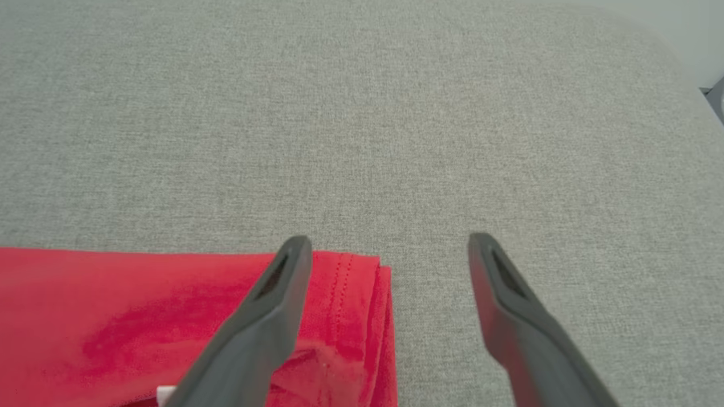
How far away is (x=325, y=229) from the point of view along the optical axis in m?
0.206

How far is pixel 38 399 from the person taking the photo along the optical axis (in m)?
0.156

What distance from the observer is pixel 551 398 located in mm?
63

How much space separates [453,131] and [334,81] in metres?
0.084

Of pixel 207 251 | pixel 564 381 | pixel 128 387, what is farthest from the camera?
pixel 207 251

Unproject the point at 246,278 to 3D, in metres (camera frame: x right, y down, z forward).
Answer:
(-0.051, 0.033, 0.175)

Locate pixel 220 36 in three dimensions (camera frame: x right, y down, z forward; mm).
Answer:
(-99, -116, 281)

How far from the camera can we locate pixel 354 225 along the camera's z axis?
0.685 feet

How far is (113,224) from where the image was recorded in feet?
0.649

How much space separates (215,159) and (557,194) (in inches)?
7.80

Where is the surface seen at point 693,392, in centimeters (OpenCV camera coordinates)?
(16.3, 9.3, 18.4)

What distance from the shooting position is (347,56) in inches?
10.98

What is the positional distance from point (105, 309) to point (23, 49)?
205 mm

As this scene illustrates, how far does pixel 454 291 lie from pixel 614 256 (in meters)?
0.098

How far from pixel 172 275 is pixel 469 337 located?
0.139 metres

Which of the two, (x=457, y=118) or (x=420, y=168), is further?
(x=457, y=118)

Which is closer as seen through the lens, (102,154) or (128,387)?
(128,387)

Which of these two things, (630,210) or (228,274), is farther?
(630,210)

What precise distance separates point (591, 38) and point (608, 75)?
48 mm

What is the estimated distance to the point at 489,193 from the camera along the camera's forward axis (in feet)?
0.748

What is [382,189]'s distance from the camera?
222 millimetres

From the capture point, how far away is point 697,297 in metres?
0.210

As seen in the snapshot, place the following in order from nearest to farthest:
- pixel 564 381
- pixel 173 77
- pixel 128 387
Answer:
pixel 564 381 < pixel 128 387 < pixel 173 77
